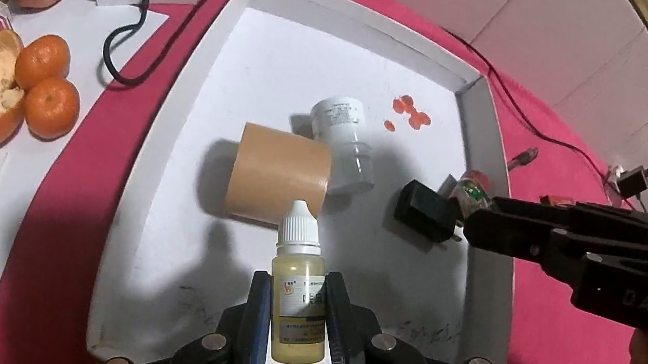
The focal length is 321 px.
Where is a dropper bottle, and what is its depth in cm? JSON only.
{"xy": [297, 288], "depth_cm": 10.9}
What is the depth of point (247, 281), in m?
0.180
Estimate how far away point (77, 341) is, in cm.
14.0
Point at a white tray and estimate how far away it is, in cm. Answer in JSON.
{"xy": [216, 39], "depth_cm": 20.7}
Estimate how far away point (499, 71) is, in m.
0.368
